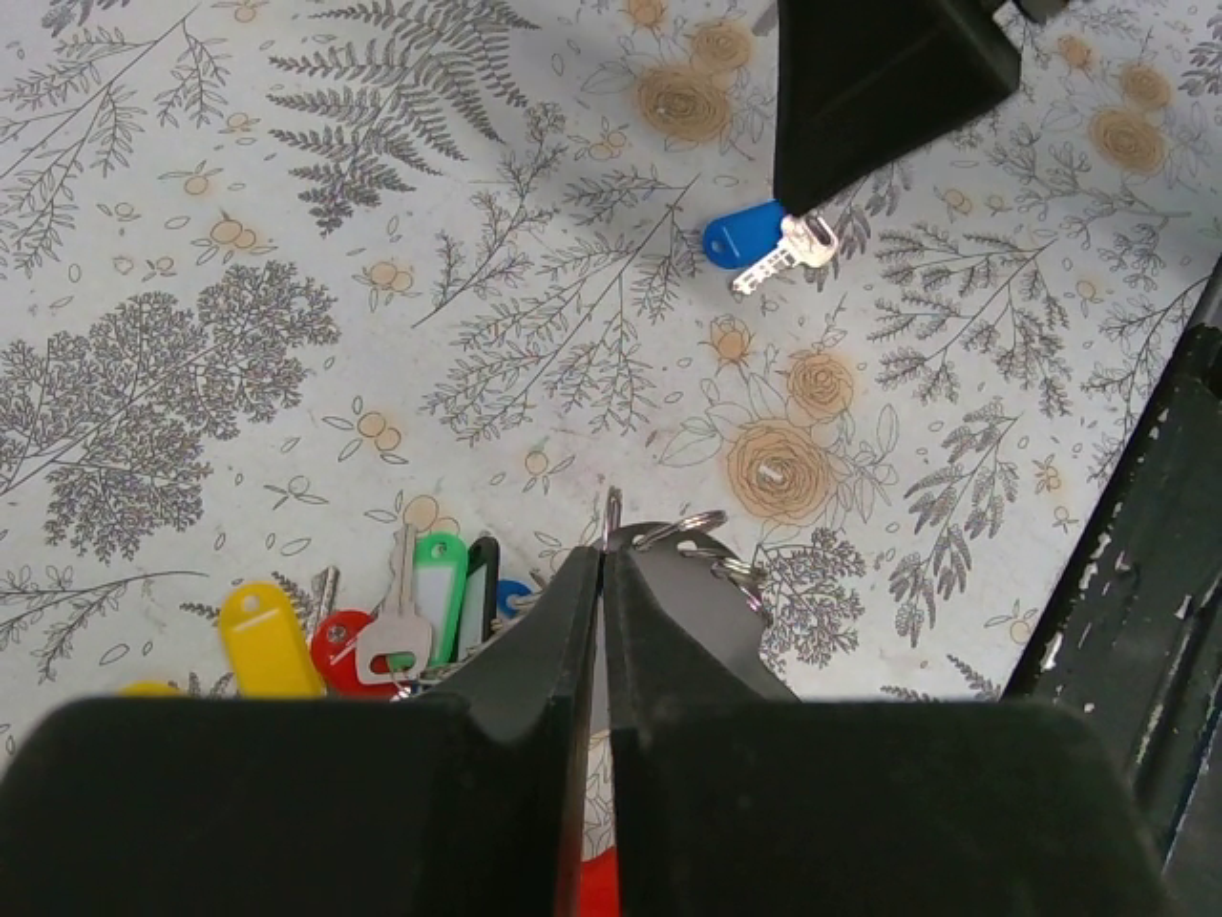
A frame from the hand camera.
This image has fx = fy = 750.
Question: Given the blue tag near (739, 237), is the yellow tag near (260, 631) left or right of it in the image?
1. right
2. left
Answer: 2.

Question: Given a maximum jaw aperture of 0.8 cm, is the blue tag near (739, 237) too wide to be grasped between the jaws?
1. No
2. Yes
Answer: 2.

Question: To get to the blue tag near (739, 237), does the yellow tag near (260, 631) need to travel up or down in the frame?
1. up
2. down
Answer: 1.

